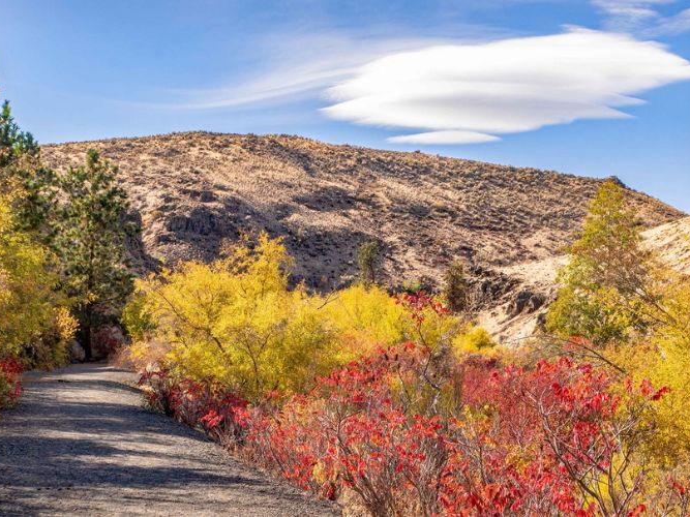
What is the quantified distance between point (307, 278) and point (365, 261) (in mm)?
6845

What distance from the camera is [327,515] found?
32.4 ft

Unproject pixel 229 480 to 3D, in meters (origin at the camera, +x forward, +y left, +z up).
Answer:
(11.35, 2.01, -3.85)

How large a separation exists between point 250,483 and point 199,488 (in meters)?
1.15

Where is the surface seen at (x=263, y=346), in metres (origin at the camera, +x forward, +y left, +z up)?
(17.73, 2.21, -2.39)

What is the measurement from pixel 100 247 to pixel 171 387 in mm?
23939

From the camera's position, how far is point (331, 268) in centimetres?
7281

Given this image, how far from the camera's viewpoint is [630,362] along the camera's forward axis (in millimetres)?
15426

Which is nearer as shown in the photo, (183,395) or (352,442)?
(352,442)

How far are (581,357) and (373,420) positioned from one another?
6.02 metres

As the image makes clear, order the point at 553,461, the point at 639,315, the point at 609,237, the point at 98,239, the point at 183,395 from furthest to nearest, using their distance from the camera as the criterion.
the point at 98,239 > the point at 609,237 > the point at 183,395 > the point at 639,315 > the point at 553,461

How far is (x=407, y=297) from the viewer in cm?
1283

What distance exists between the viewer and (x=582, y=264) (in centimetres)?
3540

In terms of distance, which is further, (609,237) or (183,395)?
(609,237)

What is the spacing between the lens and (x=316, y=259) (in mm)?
73925

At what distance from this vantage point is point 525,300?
49.4 m

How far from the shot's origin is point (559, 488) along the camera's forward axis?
22.9 ft

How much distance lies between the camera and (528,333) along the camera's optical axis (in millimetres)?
43893

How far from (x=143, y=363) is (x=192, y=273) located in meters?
11.2

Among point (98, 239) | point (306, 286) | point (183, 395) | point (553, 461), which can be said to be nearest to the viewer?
point (553, 461)

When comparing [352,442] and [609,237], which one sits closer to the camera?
[352,442]

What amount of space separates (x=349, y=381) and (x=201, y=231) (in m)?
59.1

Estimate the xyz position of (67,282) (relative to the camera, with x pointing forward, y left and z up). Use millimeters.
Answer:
(38372, 16262, -1427)
